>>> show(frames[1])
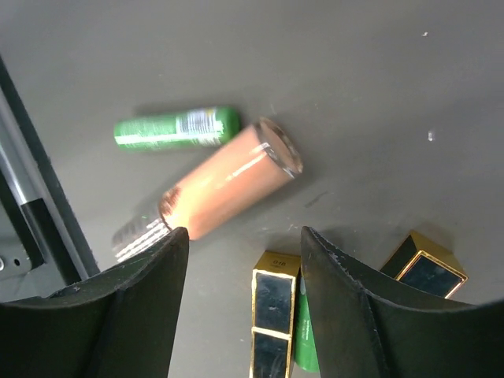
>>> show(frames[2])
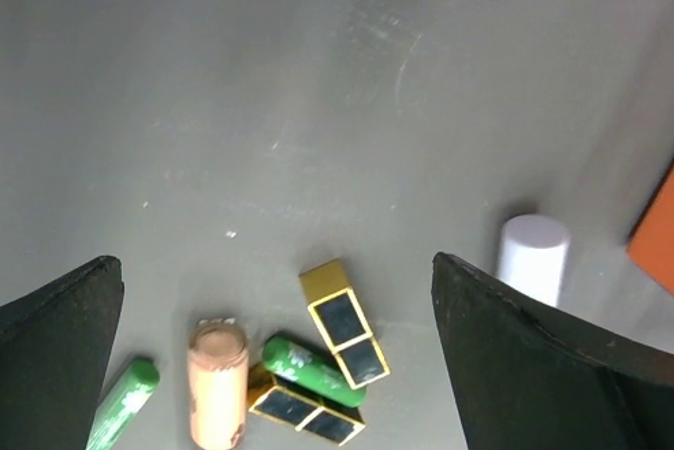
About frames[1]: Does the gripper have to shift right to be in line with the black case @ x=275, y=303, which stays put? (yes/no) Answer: yes
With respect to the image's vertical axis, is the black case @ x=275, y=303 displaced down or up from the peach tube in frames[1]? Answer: down
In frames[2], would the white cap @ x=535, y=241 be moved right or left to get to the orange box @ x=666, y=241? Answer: right
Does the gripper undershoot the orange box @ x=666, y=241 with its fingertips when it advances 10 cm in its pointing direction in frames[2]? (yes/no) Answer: no
